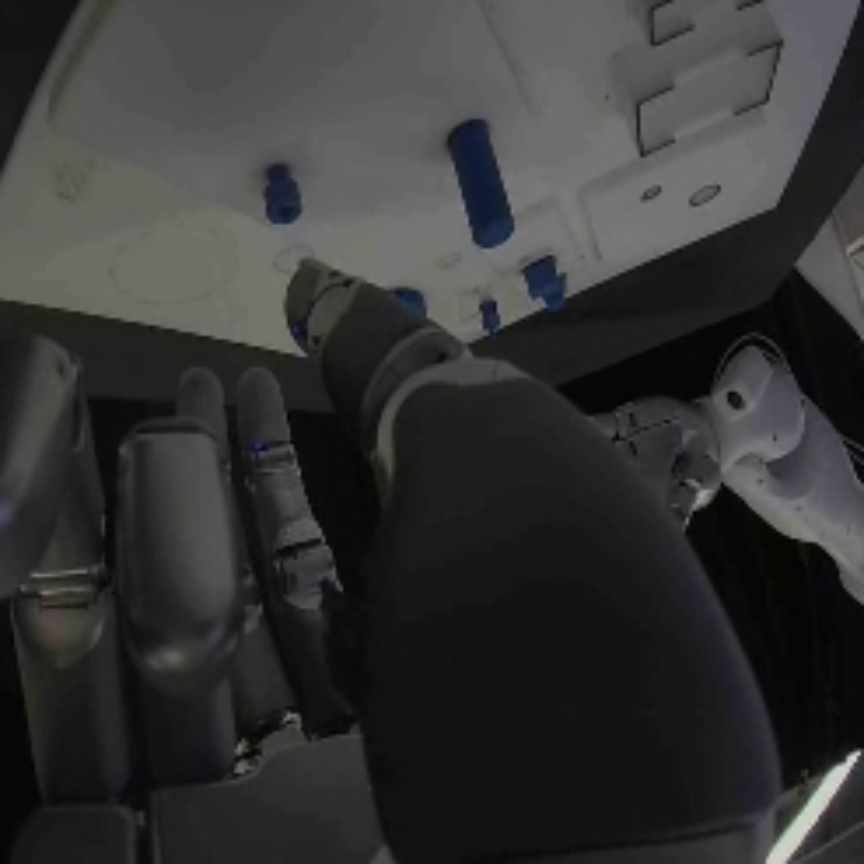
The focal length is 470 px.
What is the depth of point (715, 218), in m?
0.291
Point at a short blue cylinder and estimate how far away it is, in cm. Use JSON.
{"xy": [473, 159], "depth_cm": 15.5}
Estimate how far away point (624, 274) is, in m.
0.378
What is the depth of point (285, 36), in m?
0.105
